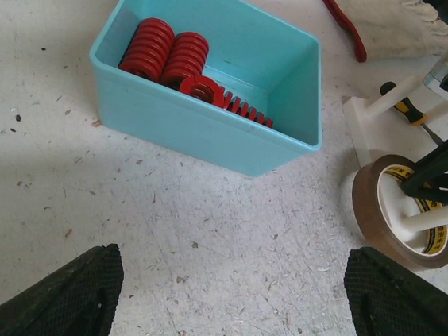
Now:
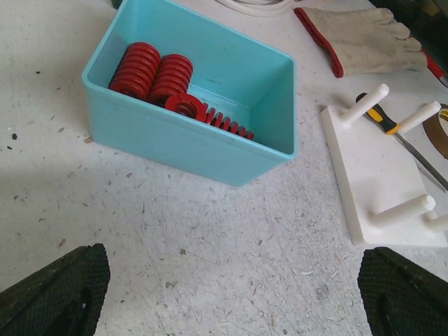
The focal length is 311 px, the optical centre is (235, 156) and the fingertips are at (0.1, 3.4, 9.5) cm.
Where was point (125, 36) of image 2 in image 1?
[136, 11]
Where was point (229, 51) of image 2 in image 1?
[248, 30]
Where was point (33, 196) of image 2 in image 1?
[38, 183]
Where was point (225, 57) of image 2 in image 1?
[243, 36]
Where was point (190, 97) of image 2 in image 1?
[207, 80]
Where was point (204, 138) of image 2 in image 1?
[220, 125]
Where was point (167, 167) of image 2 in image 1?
[179, 154]
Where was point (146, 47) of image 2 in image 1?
[159, 23]
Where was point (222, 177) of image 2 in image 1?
[238, 166]
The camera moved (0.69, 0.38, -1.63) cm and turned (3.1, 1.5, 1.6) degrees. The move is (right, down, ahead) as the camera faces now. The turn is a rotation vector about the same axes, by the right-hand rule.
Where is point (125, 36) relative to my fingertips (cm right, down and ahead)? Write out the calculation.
Same point in image 1: (136, 11)
Lens distortion: small
Corrected for the turn = (136, 11) rotated by (-3.1, -1.5, -1.6) degrees = (126, 33)
Disparity in y = 33 - 36 = -3 px, too small to triangulate
Estimated depth ≈ 23.9 cm
Right of the camera ≈ -8.6 cm
Down from the camera ≈ -9.3 cm
From the fingertips = (right, down, depth) - fingertips = (-8.6, -9.3, 23.9) - (0.1, 3.4, 9.5) = (-8.7, -12.7, 14.4) cm
Is that point where the fingertips would close? no
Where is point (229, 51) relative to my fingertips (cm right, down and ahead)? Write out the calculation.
Same point in image 1: (248, 30)
Lens distortion: small
Corrected for the turn = (248, 30) rotated by (-3.1, -1.5, -1.6) degrees = (236, 49)
Disparity in x = 236 - 229 = 7 px, too small to triangulate
Estimated depth ≈ 26.4 cm
Right of the camera = (x - centre x) × depth / focal length = (229 - 235) × 26.4 / 311 = -0.5 cm
Down from the camera = (y - centre y) × depth / focal length = (51 - 156) × 26.4 / 311 = -8.9 cm
From the fingertips = (right, down, depth) - fingertips = (-0.5, -8.9, 26.4) - (0.1, 3.4, 9.5) = (-0.6, -12.3, 16.9) cm
Is that point where the fingertips would close? no
